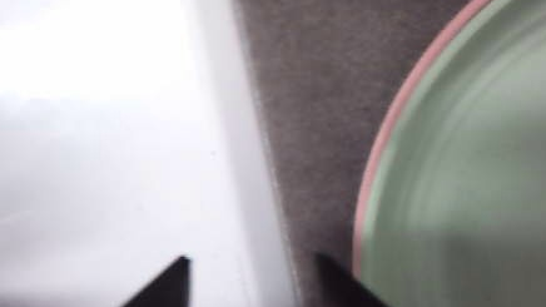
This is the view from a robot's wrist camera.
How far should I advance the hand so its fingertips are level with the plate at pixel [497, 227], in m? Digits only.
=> 0.058
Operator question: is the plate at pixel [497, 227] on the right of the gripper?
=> yes
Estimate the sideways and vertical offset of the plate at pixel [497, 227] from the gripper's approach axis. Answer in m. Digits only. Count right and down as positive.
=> [0.080, 0.022]
